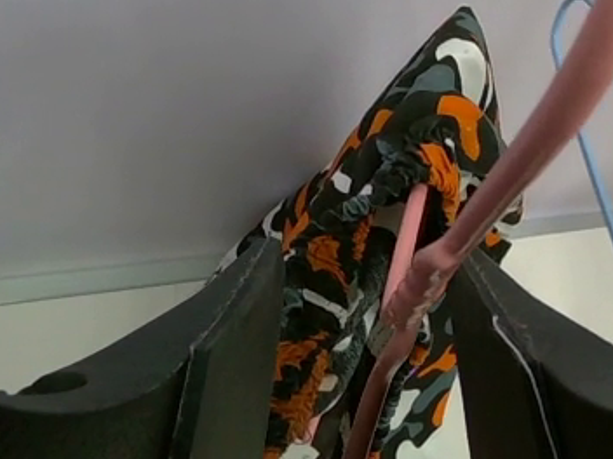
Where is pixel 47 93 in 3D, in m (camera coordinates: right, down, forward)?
(-0.147, -0.079, 0.399)

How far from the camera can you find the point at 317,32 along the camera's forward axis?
15.74 inches

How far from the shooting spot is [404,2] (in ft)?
1.287

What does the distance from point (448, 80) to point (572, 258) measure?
486mm

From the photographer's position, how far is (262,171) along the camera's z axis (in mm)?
508

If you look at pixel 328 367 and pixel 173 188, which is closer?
pixel 328 367

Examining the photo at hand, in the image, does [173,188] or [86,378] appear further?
[173,188]

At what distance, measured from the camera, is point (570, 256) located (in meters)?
0.645

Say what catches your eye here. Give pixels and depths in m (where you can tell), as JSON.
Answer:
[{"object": "black shorts", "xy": [410, 150], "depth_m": 0.175}, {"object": "pink hanger", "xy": [601, 46]}]

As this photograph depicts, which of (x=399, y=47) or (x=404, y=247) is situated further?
(x=399, y=47)

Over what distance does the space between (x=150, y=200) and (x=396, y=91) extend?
32.4 centimetres

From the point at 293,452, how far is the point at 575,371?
0.384 feet

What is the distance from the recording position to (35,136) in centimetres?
42.7

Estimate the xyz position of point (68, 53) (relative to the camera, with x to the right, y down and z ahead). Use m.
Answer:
(-0.129, -0.097, 0.377)

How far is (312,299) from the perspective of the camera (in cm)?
17.2

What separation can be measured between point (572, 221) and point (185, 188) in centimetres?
39.5

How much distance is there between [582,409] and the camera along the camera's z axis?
0.060 metres

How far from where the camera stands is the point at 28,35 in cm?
36.2
